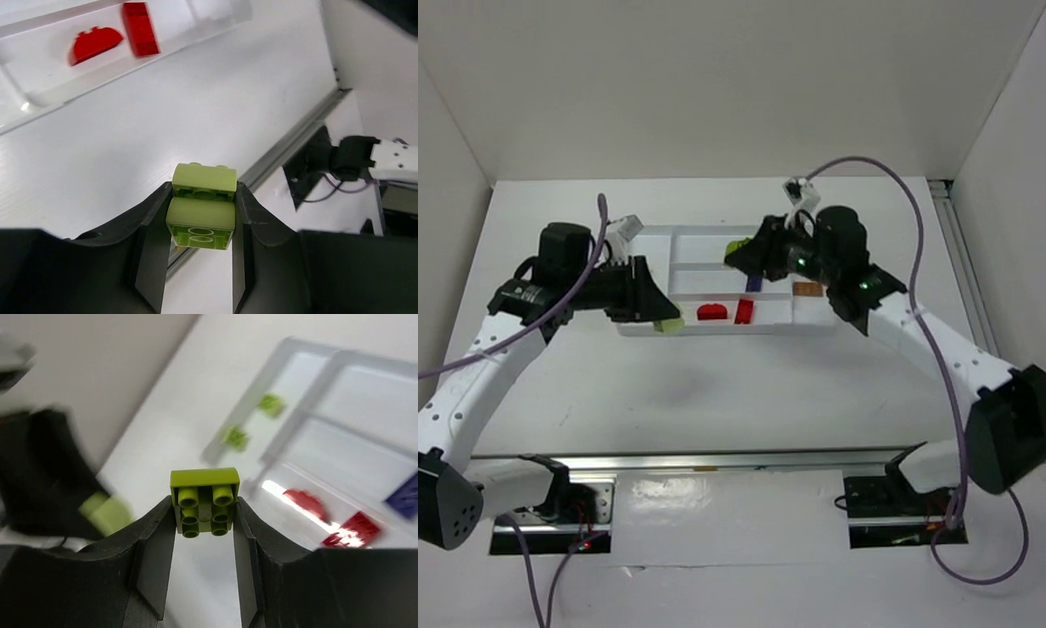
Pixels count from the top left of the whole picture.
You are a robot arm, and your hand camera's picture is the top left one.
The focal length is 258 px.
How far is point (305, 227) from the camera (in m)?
0.621
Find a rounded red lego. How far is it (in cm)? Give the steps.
Location: (96, 44)
Opposite edges: (69, 52), (117, 30)
Span in the image = √((117 − 69)² + (52 − 30)²) = 53 px
Physical span ≈ 5.9 cm
Distance = focal length × physical span ÷ span in the image = 258 × 5.9 ÷ 53 = 28.7 cm
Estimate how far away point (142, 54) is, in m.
0.325
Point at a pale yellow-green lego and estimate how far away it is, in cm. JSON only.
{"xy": [202, 219], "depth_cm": 11.8}
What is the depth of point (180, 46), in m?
0.379
